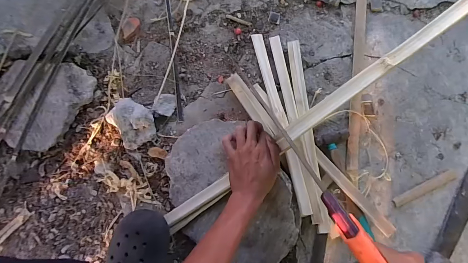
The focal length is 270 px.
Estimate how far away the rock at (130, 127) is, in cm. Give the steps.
Edges: (120, 98), (148, 141)
Physical size ≈ 11.4 cm
Size in the image = √((148 − 120)² + (141 − 98)²) = 51 px
Distance from the camera = focal length × physical size / size in the image = 270 × 11.4 / 51 = 60.4 cm
